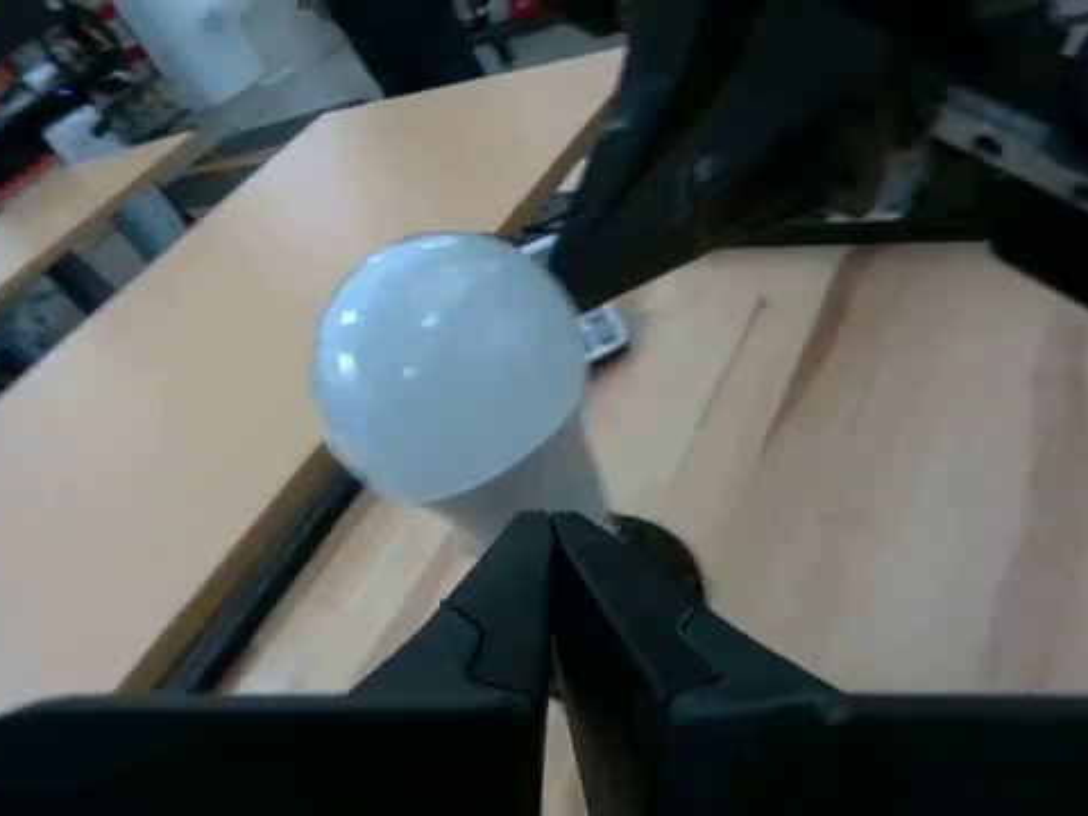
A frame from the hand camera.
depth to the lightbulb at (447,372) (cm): 13.0
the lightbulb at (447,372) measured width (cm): 5.1
